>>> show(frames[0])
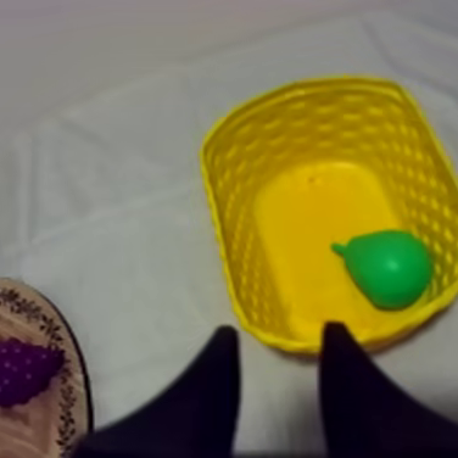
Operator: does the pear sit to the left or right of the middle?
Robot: Right.
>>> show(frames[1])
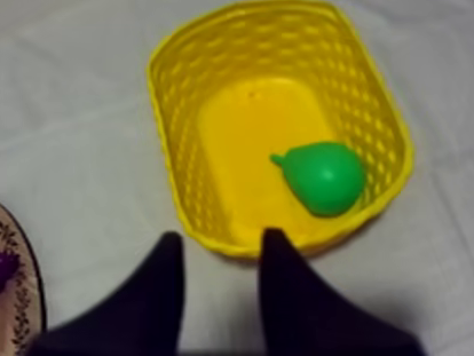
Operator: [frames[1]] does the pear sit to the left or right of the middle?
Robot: Right.
